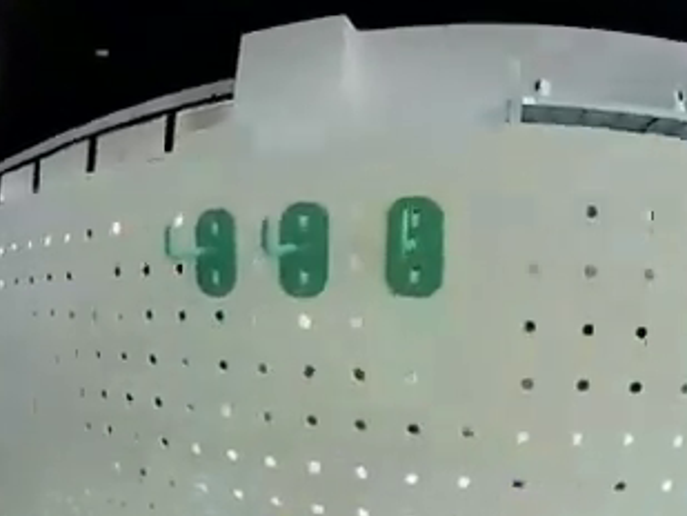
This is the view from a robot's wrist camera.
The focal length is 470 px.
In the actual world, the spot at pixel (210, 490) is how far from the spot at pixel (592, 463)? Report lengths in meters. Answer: 0.213 metres
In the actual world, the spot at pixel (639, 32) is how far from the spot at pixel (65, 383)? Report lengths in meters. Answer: 3.230 metres
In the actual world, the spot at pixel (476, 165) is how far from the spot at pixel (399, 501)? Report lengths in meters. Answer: 0.165 metres
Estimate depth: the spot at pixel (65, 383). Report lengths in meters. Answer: 0.287 metres
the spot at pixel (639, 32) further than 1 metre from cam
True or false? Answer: true
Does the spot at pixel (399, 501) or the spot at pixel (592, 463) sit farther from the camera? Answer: the spot at pixel (399, 501)
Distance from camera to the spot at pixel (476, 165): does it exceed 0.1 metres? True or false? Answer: true
